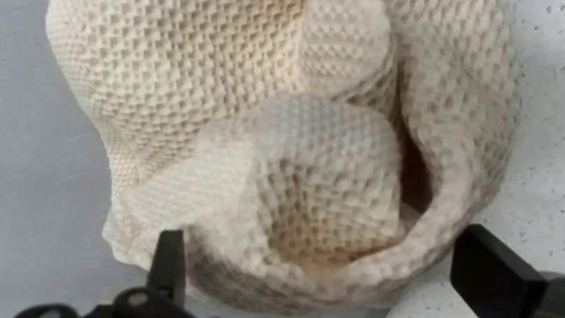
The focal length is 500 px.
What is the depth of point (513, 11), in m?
0.211
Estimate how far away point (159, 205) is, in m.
0.173
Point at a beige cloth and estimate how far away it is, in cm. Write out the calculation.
Location: (267, 65)
Edges: (98, 131), (513, 131)
Apparent size = 513 - 98 = 415 px
Physical size ≈ 15.5 cm
Depth = focal length · physical size / apparent size = 500 · 15.5 / 415 = 18.7 cm
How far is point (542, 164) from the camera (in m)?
0.237
